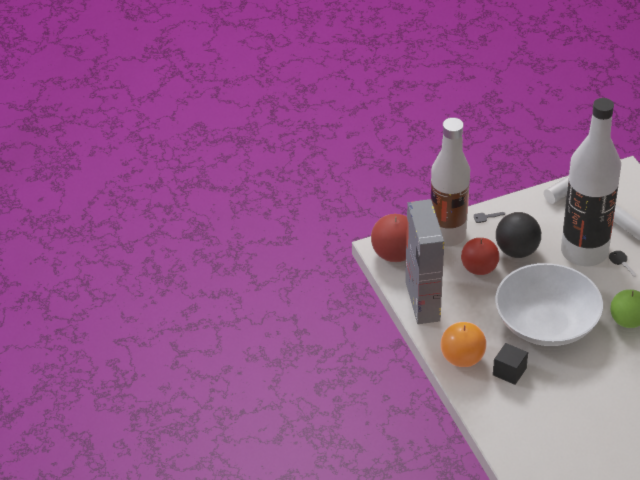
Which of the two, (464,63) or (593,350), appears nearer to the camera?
(593,350)

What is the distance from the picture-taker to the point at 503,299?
2616 millimetres

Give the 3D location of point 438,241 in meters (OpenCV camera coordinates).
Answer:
(0.173, 0.002, 2.501)

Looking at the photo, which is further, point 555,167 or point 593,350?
point 555,167

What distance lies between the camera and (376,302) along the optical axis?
348.4 centimetres

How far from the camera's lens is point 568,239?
8.803ft

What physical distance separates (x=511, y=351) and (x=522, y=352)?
1.6 centimetres

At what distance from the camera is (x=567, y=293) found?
103.95 inches

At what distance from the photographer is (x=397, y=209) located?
3.678 m

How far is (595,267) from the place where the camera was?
2.699m

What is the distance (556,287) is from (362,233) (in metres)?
1.022

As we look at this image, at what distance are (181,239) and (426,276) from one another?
3.834 feet

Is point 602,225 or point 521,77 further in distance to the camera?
point 521,77

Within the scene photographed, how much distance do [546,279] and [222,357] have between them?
931 millimetres

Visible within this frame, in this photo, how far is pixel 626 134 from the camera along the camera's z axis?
12.591 feet

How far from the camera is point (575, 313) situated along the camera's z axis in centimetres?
262.1

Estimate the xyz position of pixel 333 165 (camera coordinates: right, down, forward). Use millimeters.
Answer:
(30, -164, 3781)
